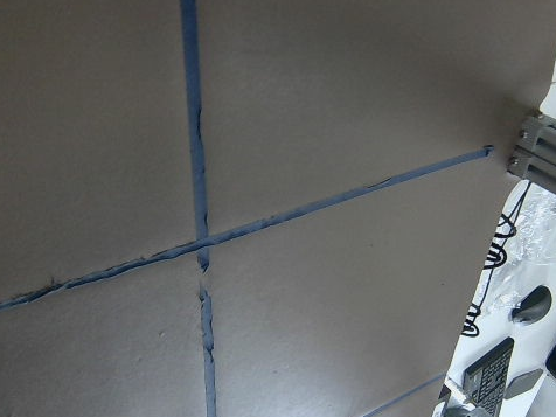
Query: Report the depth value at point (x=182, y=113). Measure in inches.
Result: I'd estimate 14.1 in.
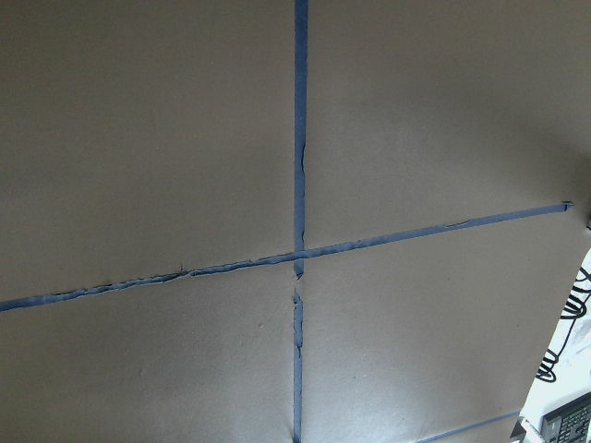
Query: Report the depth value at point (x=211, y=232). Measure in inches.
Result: I'd estimate 14.8 in.
